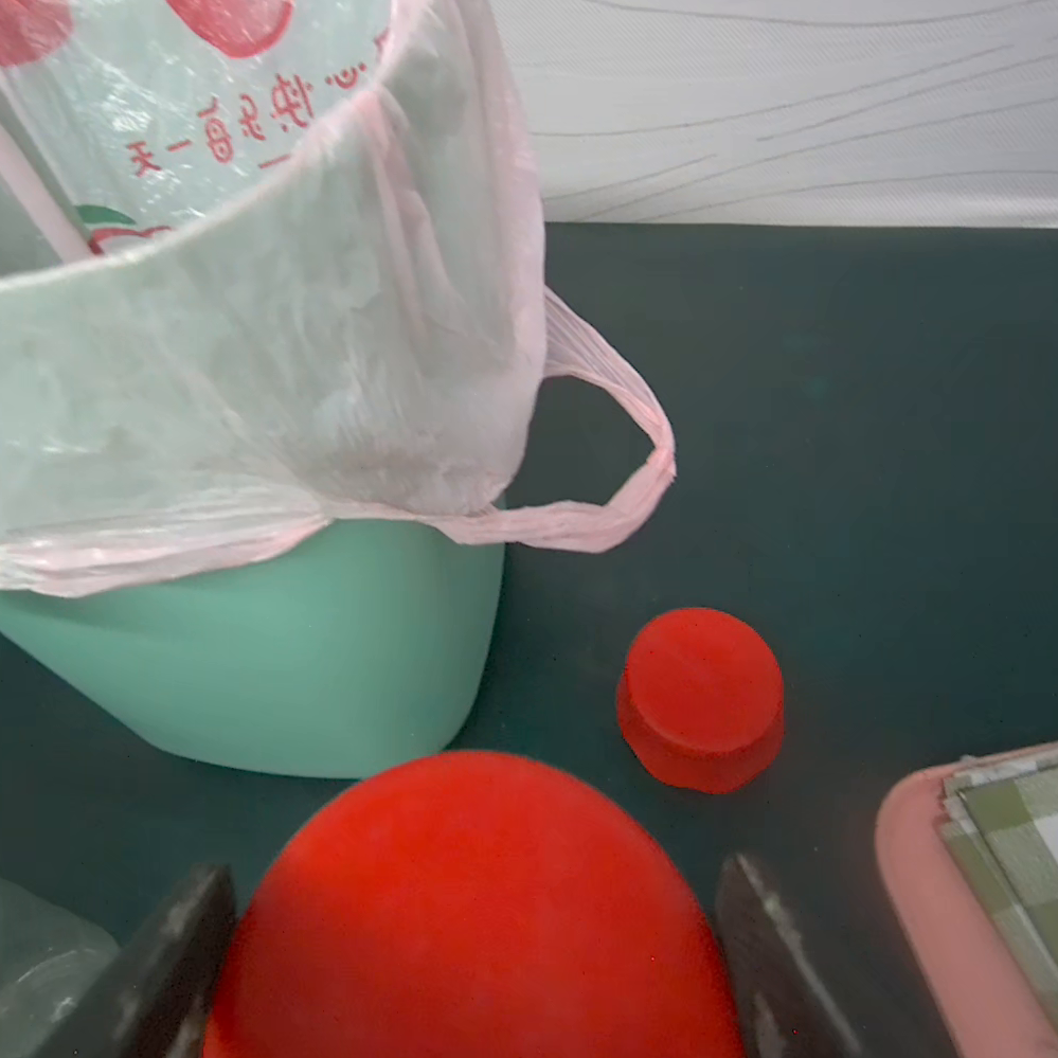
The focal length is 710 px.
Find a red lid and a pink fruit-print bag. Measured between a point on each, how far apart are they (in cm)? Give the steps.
Red lid: pixel (700, 688), depth ≈ 30.6 cm
Pink fruit-print bag: pixel (93, 291), depth ≈ 13.1 cm
Gap in the image plane ≈ 20.2 cm
Depth gap = 30.6 - 13.1 = 17.5 cm
Distance = √(gap in the image plane² + depth gap²) = √(20.2² + 17.5²) = 26.7 cm
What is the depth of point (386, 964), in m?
0.078
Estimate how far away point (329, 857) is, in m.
0.087
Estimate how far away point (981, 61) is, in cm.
47.6
